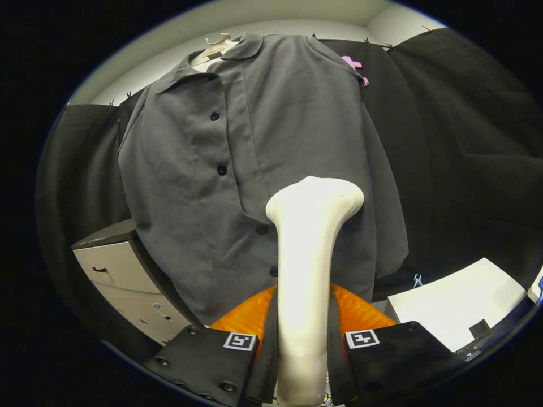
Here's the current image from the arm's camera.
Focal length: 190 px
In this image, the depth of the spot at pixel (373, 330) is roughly 5 cm.
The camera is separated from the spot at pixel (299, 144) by 24 cm.
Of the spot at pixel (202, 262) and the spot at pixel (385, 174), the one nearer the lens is the spot at pixel (385, 174).
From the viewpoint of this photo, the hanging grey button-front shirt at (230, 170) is 27 cm away.
